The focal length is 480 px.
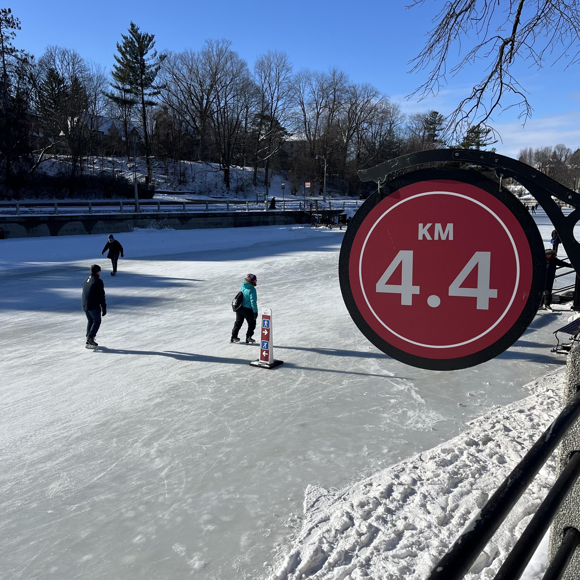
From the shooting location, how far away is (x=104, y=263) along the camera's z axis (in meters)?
20.7

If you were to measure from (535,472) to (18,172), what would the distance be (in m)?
51.4

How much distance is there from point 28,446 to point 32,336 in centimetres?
512

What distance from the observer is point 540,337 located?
34.9ft

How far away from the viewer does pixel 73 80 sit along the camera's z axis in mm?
55656

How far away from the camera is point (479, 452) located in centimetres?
543

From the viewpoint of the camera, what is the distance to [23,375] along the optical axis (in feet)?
26.7

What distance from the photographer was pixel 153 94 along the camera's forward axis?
57156 mm

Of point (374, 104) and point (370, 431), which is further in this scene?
point (374, 104)

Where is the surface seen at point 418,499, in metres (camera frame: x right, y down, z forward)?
(1.22, 2.00, 4.60)

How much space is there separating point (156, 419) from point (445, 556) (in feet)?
19.7

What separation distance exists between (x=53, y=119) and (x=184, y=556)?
200 feet

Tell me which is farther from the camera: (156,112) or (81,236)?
(156,112)

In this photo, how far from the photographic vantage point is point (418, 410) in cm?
670

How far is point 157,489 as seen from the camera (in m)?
4.88

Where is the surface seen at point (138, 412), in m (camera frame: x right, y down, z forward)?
(-2.12, 1.71, 6.73)

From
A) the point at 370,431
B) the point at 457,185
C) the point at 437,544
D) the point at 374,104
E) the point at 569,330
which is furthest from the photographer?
the point at 374,104

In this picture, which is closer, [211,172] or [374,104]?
[374,104]

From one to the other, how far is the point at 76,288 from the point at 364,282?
15.1 metres

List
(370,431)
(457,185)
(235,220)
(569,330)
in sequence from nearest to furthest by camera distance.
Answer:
(457,185) < (370,431) < (569,330) < (235,220)

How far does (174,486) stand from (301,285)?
448 inches

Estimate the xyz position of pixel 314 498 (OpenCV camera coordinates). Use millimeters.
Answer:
(241, 2017, 4664)

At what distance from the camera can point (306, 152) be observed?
246ft
